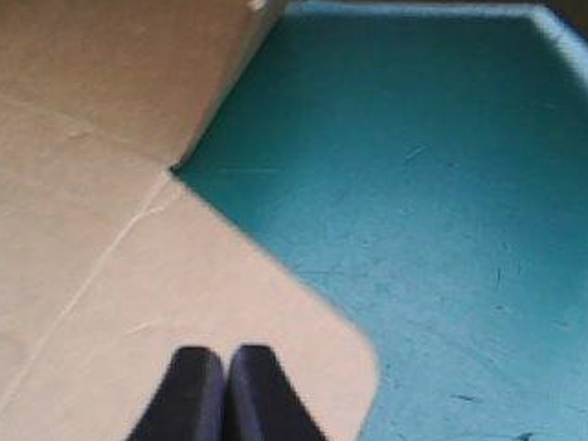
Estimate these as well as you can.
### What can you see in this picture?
I can see folded brown cardboard, a scratched teal surface with a pale blue edge, and two dark gripper fingers.

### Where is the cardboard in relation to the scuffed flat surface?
The cardboard is resting on the scuffed flat surface, on the left side of the view.

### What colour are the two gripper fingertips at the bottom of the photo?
Dark, nearly black

### How much distance separates the camera from the teal-green cover at <506, 289>? A rough figure will do.
0.31 m.

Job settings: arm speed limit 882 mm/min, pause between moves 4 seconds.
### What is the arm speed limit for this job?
The arm speed limit is 882 mm/min.

